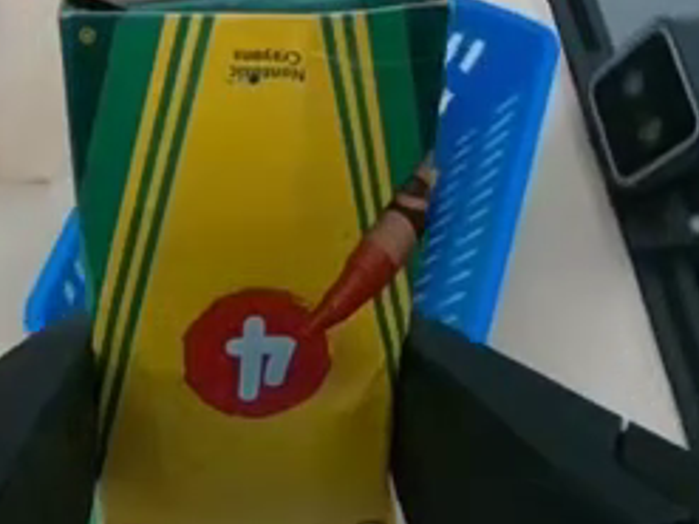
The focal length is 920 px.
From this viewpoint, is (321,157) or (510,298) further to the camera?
(510,298)

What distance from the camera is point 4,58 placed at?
30.3 centimetres

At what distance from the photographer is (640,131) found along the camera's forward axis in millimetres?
325

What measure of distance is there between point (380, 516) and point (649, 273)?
0.25m

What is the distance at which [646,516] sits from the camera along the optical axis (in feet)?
0.22

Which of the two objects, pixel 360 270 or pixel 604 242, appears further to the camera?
pixel 604 242

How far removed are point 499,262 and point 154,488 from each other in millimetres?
174

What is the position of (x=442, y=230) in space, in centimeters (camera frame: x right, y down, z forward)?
(2.7, -1.0, 29.8)

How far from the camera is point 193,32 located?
81 millimetres

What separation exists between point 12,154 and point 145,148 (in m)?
0.23

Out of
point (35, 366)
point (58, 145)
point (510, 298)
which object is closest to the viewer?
point (35, 366)

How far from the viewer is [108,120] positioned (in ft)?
0.27

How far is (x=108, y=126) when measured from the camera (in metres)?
0.08

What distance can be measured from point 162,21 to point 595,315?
0.27 m

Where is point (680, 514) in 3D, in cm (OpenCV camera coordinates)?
(2.1, 1.7, 6.8)

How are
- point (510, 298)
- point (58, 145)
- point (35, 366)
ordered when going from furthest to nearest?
point (510, 298)
point (58, 145)
point (35, 366)

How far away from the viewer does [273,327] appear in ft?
0.31

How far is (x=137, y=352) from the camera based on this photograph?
0.305ft

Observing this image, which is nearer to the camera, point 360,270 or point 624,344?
point 360,270

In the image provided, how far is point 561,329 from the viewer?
1.064 feet

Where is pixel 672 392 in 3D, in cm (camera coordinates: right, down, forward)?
(10.1, 4.1, 32.8)

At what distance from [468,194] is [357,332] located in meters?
0.20
